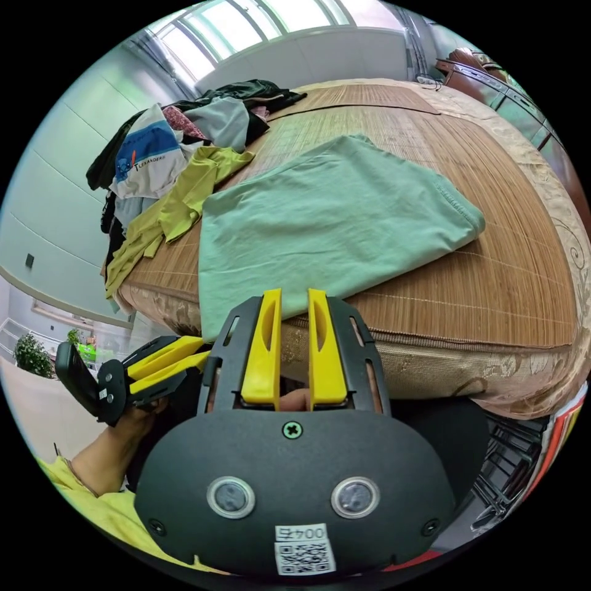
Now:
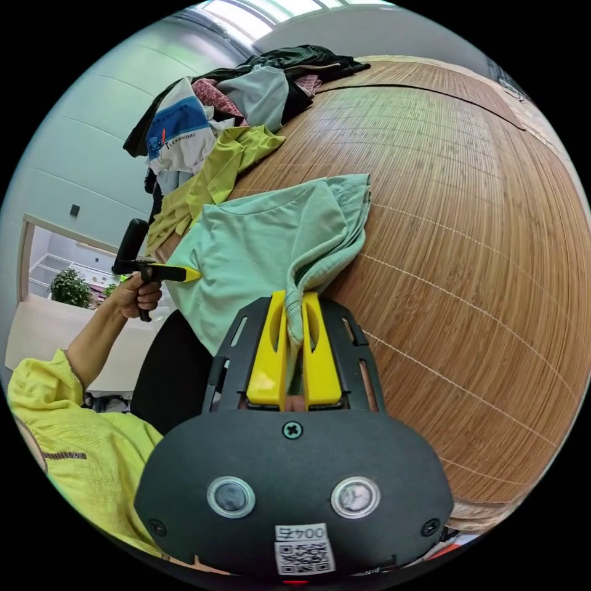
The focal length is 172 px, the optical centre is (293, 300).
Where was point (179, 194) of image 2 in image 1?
[148, 216]
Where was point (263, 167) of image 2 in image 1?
[239, 178]
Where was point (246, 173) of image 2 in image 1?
[222, 184]
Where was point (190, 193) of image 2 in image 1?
[162, 211]
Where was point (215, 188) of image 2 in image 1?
[192, 200]
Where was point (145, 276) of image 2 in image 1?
moved
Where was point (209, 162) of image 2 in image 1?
[182, 178]
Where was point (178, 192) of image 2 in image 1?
[146, 215]
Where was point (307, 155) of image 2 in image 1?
[283, 160]
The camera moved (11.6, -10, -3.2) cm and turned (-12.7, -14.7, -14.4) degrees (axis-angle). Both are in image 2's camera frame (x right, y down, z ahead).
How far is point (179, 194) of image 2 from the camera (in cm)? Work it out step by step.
Same point in image 1: (148, 216)
Lens distortion: too large to triangulate
Depth by eye ≈ 45.1 cm
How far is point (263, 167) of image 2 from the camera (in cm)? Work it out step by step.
Same point in image 1: (239, 178)
Lens distortion: too large to triangulate
Depth by eye ≈ 33.4 cm
